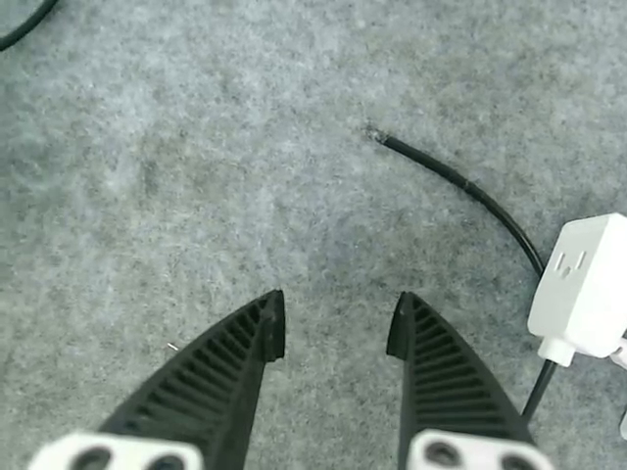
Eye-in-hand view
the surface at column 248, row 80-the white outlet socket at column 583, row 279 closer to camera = The white outlet socket at column 583, row 279
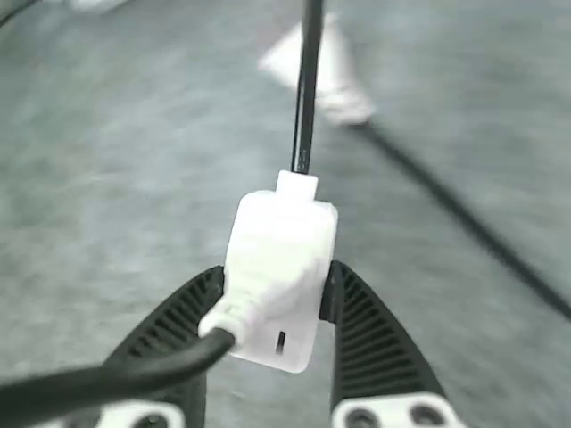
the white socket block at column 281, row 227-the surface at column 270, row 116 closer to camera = The white socket block at column 281, row 227
